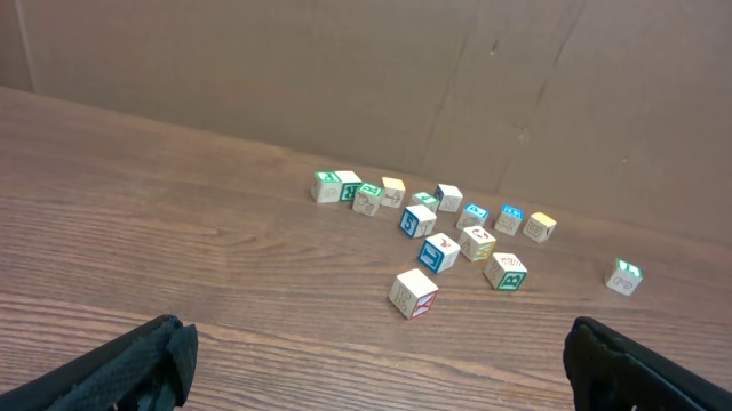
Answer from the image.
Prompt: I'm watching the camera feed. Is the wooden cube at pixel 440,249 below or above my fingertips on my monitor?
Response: above

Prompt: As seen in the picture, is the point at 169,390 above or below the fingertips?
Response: below

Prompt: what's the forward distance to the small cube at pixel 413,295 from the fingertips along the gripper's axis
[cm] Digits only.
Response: 19.5

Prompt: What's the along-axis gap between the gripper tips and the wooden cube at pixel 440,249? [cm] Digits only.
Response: 27.5

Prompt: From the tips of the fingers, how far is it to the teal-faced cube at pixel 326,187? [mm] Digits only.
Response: 394

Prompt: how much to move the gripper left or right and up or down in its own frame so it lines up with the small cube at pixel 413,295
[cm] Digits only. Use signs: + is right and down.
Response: (+4.2, +14.7)

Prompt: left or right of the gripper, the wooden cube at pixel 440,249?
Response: right

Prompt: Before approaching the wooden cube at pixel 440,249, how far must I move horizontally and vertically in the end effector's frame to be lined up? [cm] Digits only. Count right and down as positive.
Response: (+8.1, +15.0)

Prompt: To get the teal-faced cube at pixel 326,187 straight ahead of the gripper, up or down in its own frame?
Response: down

